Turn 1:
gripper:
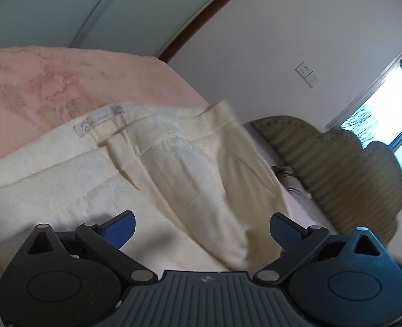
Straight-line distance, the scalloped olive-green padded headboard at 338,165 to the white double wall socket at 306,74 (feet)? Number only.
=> 2.2
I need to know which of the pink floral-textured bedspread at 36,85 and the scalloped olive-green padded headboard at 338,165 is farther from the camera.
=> scalloped olive-green padded headboard
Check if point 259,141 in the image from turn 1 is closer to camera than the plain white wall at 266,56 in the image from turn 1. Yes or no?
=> no
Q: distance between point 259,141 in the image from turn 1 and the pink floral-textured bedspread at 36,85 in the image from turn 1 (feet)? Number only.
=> 4.6
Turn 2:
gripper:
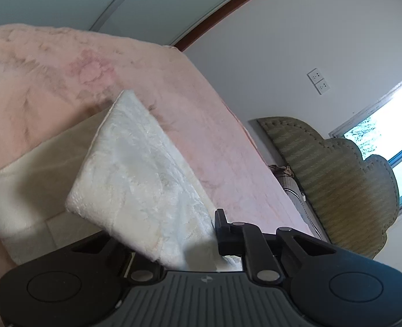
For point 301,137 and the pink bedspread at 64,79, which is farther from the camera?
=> point 301,137
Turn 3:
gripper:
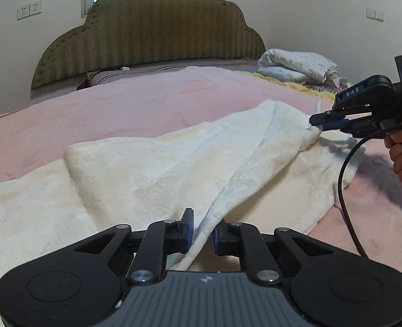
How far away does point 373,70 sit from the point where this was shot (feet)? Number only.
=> 4.2
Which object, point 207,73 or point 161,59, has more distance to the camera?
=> point 161,59
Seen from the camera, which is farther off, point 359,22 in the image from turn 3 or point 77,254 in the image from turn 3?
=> point 359,22 in the image from turn 3
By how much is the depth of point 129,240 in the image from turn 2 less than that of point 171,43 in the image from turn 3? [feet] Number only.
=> 4.3
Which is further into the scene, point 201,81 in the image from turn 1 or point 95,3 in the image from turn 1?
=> point 201,81 in the image from turn 1
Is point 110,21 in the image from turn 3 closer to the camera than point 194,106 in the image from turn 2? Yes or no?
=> no
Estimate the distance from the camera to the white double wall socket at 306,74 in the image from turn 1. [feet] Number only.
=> 4.0
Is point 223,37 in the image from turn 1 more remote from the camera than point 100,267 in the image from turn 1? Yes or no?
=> yes
